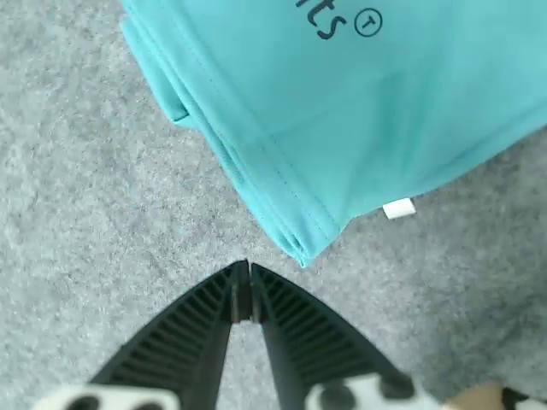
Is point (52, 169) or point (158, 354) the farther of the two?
point (52, 169)

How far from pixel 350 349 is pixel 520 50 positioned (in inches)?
5.00

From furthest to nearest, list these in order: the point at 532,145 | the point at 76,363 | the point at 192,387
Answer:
the point at 76,363, the point at 532,145, the point at 192,387

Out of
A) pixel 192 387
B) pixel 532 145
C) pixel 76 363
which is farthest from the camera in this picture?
pixel 76 363

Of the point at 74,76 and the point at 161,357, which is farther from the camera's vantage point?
the point at 74,76

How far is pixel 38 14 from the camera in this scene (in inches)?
6.73

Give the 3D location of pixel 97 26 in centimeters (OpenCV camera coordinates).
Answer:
(-7.4, -7.6, 17.0)

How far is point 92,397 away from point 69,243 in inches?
6.19

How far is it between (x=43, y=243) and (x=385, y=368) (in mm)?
196

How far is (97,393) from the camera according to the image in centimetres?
7.4

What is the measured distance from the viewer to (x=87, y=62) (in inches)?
6.90

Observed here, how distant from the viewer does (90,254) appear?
0.692 ft

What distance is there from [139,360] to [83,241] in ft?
0.463

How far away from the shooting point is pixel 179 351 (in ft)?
0.297

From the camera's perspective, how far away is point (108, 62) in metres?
0.175

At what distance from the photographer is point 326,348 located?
0.297ft

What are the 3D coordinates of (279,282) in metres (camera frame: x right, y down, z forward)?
(0.004, 0.025, 0.120)

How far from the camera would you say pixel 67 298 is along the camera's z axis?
0.727 feet

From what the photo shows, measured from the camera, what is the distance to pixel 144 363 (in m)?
0.086

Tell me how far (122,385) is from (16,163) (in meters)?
0.167

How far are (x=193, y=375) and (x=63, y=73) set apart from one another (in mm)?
154

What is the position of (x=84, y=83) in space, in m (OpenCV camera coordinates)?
(-0.083, -0.054, 0.178)

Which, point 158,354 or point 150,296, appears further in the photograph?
point 150,296
